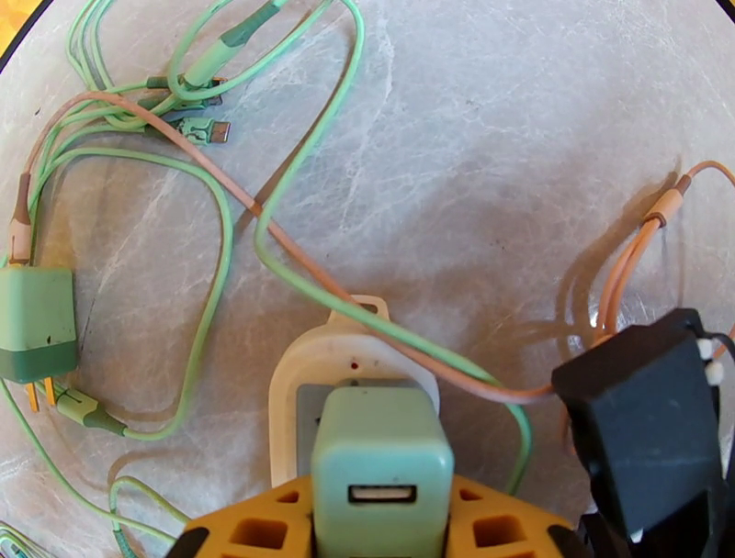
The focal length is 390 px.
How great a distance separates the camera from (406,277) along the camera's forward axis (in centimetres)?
13.4

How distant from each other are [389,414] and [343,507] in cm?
2.2

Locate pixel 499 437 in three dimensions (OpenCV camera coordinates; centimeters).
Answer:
(4.9, 5.6, 13.7)

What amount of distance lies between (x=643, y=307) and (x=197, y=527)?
0.17 meters

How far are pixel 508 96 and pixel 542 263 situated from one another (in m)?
0.07

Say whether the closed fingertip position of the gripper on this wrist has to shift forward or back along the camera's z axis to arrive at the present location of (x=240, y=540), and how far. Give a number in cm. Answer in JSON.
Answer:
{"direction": "back", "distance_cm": 2.8}

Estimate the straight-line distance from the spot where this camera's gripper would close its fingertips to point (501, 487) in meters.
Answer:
0.08

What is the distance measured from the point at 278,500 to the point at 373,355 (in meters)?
0.05

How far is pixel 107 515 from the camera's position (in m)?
0.14

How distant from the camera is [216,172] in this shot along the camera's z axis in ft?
0.43

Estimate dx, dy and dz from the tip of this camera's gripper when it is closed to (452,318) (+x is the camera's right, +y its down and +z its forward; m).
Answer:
(0.026, -0.040, 0.045)

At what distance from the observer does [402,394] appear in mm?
89

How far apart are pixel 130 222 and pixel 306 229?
0.251 feet

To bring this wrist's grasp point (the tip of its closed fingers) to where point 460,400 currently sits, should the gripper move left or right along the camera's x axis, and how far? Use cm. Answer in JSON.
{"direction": "right", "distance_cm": 3.0}

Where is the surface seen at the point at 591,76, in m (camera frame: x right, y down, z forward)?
(0.099, -0.098, 0.130)

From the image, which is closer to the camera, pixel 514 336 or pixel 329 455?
pixel 329 455

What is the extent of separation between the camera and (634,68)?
130mm

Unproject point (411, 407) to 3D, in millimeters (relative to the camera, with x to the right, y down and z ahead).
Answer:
(8, 24, 81)

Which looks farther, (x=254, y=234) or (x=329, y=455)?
(x=254, y=234)

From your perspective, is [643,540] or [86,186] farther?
[86,186]

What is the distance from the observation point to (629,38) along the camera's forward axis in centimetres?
12.9

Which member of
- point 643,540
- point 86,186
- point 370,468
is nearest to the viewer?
point 370,468

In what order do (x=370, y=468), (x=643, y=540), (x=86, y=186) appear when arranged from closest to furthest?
(x=370, y=468) < (x=643, y=540) < (x=86, y=186)

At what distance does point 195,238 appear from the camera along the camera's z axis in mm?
133

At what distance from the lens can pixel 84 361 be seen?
13.6 centimetres

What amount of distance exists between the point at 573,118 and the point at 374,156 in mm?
86

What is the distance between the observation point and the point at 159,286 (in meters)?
0.13
